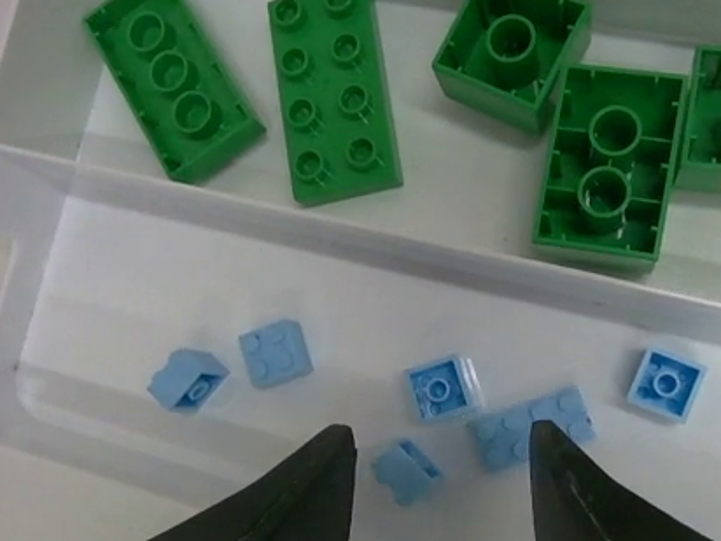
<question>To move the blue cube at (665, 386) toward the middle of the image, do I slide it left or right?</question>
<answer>left</answer>
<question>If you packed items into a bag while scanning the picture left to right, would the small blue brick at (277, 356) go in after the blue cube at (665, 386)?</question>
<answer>no</answer>
